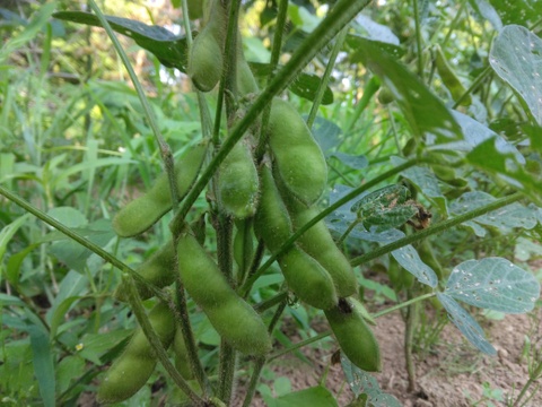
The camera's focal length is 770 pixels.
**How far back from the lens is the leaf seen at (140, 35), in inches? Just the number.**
12.3

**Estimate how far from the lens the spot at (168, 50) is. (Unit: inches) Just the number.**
12.5

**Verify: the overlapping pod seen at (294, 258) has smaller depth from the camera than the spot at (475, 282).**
Yes

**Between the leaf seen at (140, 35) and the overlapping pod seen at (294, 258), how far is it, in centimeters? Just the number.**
11.6

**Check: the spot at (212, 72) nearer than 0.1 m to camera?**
No

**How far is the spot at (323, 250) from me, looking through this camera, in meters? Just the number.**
0.269

